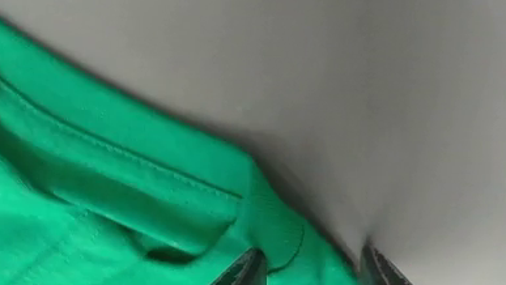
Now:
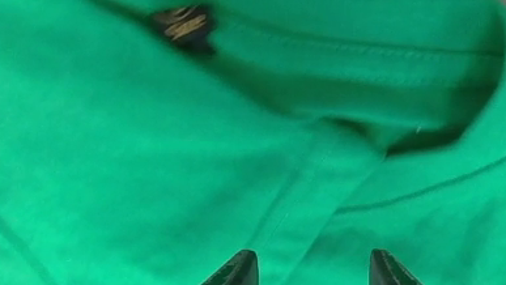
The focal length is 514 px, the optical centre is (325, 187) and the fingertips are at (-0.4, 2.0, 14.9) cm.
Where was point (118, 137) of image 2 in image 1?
out of view
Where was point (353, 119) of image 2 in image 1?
[117, 217]
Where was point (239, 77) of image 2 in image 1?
[7, 146]
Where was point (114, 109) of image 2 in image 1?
out of view
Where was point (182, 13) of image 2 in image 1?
out of view
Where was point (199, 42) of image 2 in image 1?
out of view
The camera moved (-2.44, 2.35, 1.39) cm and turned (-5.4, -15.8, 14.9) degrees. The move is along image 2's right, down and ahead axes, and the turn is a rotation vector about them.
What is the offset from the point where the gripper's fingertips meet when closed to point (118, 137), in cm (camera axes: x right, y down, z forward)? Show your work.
In image 1: out of view, so can't triangulate
Depth ≈ 17.7 cm
Right of the camera = (x − centre x) × depth / focal length = (118 − 325) × 17.7 / 514 = -7.1 cm
Down from the camera = (y − centre y) × depth / focal length = (137 − 187) × 17.7 / 514 = -1.7 cm
Offset = (right, down, depth) − fingertips = (-7.1, -1.7, 17.7) − (-0.4, 2.0, 14.9) = (-6.7, -3.7, 2.8) cm
Between the fingers? no
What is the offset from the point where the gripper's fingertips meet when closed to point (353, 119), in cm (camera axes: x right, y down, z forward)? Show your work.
In image 1: (117, 217)
Lens distortion: small
Without the rotation = (117, 217) rotated by (5.4, 15.8, -14.9) degrees = (275, 200)
Disparity in y = 200 − 119 = 81 px
Pixels from centre = 200 − 187 = 13 px
Depth = (focal length × move down − pixels from centre × move ahead) / disparity = (514 × 2.35 − 13 × 1.39) / 81 = (1207.9 − 18.07) / 81 = 1189.83 / 81 = 14.7 cm
Right of the camera = (x − centre x) × depth / focal length = (353 − 325) × 14.7 / 514 = 0.8 cm
Down from the camera = (y − centre y) × depth / focal length = (119 − 187) × 14.7 / 514 = -1.9 cm
Offset = (right, down, depth) − fingertips = (0.8, -1.9, 14.7) − (-0.4, 2.0, 14.9) = (1.2, -3.9, -0.2) cm
Between the fingers? no
